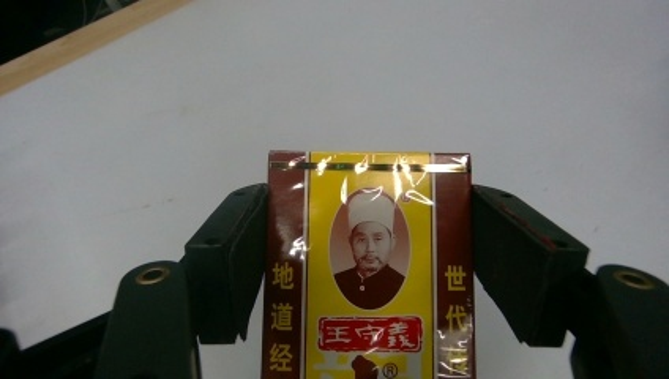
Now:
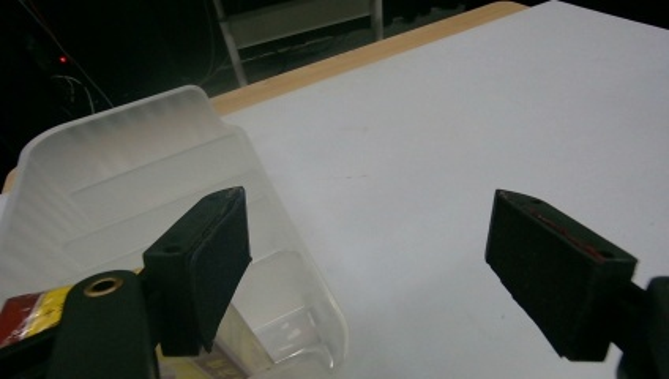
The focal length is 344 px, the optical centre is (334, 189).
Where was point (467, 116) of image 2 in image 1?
[337, 66]
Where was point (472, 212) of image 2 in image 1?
hidden
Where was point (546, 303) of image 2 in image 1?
on the gripper
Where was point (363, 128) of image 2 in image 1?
[180, 109]
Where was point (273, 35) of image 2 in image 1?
out of view
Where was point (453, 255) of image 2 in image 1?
hidden
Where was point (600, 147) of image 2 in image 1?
[524, 98]
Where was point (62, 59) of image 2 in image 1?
out of view
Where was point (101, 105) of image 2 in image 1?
out of view
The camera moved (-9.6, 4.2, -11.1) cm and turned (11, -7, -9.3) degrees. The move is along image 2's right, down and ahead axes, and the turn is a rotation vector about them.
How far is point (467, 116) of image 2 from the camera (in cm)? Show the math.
Match in image 1: (337, 66)
Lens distortion: small
Without the rotation = (337, 66) rotated by (-11, 7, 9.3) degrees = (392, 141)
Shift in x = 392 − 467 = -75 px
Pixels from centre = 392 − 334 = 58 px
Depth = (focal length × move right − pixels from centre × move ahead) / shift = (344 × (-9.6) − 58 × (-11.1)) / (-75) = (-3302.4 − (-643.8)) / (-75) = -2658.6 / (-75) = 35.4 cm
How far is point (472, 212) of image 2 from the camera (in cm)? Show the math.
Match in image 1: hidden, so can't triangulate
Depth by eye ≈ 26.6 cm
